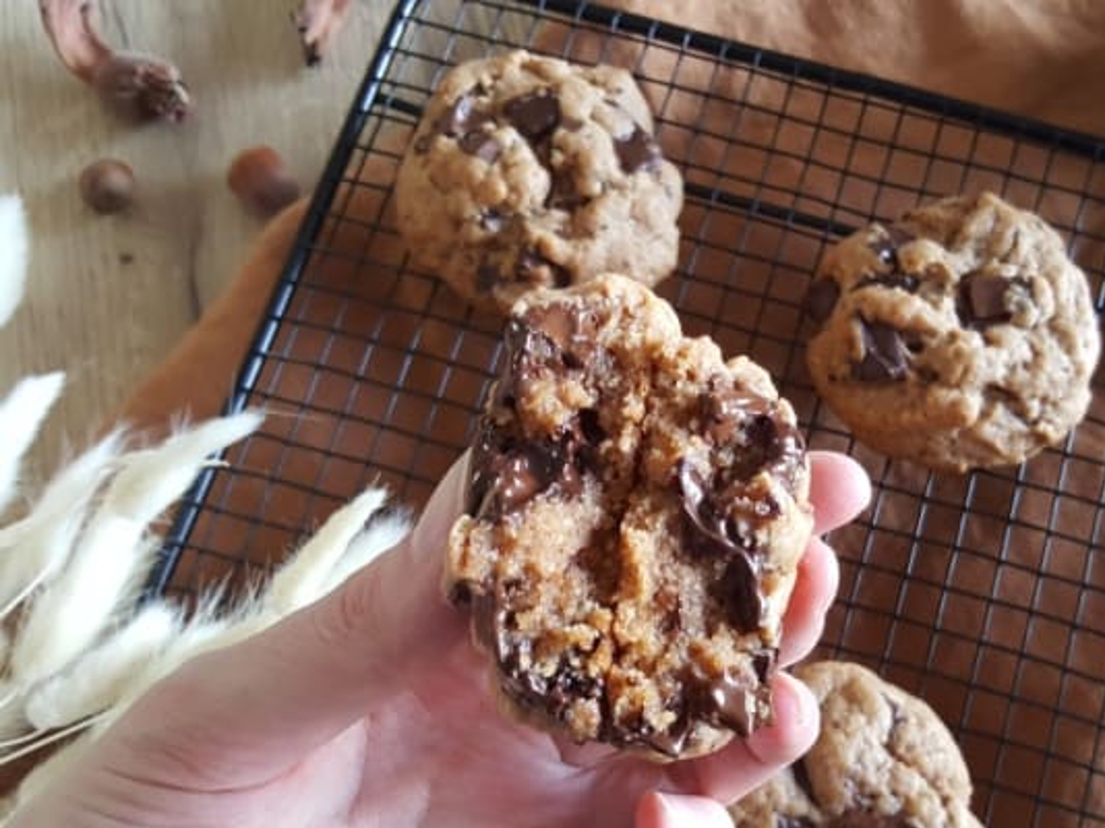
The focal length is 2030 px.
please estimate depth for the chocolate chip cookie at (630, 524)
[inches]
The depth is 12.2 inches.
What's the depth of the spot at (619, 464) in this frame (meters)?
Maybe 0.315 meters.
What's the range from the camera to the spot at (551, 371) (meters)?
The spot at (551, 371) sits about 0.311 meters away.
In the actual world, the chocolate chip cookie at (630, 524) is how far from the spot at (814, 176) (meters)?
The distance is about 0.192 meters.
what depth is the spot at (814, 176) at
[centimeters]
About 48.1 centimeters from the camera.
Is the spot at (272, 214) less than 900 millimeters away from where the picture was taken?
Yes.
